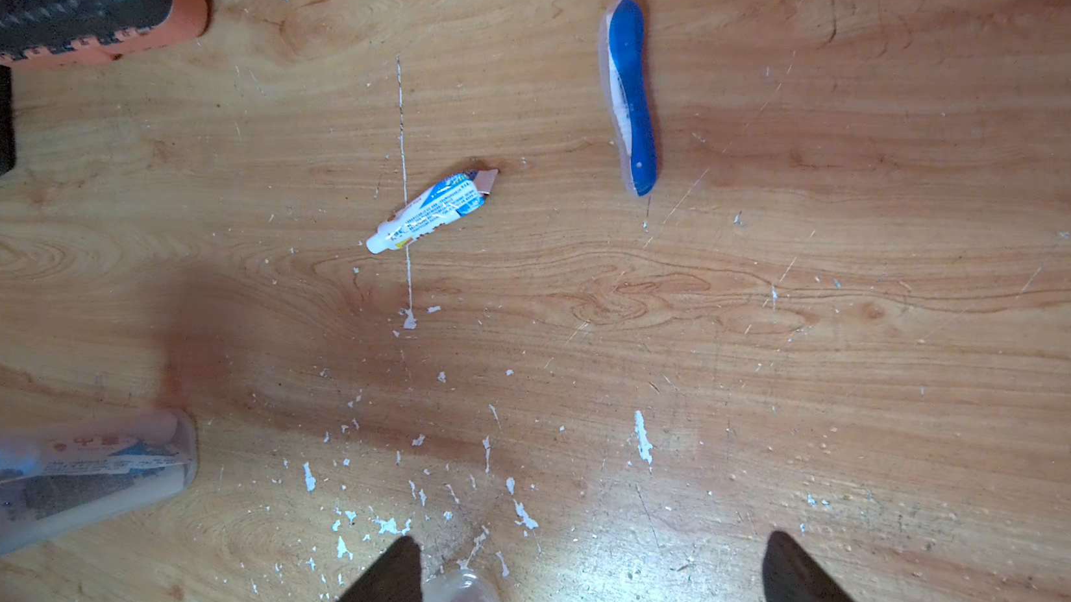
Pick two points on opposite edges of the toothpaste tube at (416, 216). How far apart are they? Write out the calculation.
Real size ≈ 9.7 cm
Edge pixels: (366, 242), (495, 176)
Size in the image = √((495 - 366)² + (242 - 176)²) = 145 px
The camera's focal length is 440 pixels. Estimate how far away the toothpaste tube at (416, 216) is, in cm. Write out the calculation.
Distance = focal length × real size / size in the image = 440 × 9.7 / 145 = 29.4 cm
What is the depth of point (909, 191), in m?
0.22
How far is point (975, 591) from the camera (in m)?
0.20
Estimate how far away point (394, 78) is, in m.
0.31
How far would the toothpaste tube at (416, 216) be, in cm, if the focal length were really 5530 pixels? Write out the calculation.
Distance = focal length × real size / size in the image = 5530 × 9.7 / 145 = 369.9 cm
